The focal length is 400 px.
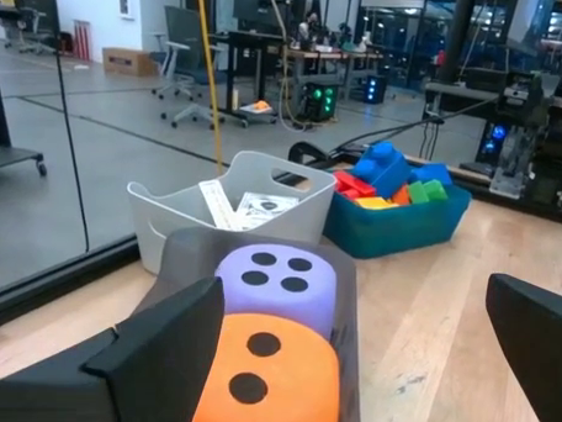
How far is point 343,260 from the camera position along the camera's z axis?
286 mm

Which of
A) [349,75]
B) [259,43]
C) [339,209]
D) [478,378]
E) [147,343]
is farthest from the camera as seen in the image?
[349,75]

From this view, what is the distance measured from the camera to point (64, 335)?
31.0 centimetres

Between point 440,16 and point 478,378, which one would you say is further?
point 440,16

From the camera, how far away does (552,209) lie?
616 millimetres

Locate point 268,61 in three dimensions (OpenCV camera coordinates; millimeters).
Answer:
(-147, -1825, 4927)

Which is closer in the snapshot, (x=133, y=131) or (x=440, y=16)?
(x=133, y=131)

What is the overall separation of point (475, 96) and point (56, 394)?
1170mm

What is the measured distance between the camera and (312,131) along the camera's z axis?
447.2 cm

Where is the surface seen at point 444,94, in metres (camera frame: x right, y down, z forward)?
(0.456, -0.325, 1.081)

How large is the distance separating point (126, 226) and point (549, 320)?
2327 millimetres

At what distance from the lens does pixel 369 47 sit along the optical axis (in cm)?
528.6

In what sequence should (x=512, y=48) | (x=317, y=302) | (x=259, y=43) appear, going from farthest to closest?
1. (x=259, y=43)
2. (x=512, y=48)
3. (x=317, y=302)

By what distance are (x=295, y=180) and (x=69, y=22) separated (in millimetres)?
7136

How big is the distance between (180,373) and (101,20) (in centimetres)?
712.0

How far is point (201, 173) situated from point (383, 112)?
3.178 m

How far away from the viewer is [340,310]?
249 millimetres

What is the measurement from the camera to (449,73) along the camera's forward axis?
3.569 feet

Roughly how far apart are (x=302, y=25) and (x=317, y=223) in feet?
15.665

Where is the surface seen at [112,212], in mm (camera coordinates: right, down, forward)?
(-954, 12, 2367)

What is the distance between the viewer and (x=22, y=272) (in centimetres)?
178.4

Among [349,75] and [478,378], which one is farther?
[349,75]

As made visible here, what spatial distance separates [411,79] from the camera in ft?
17.740
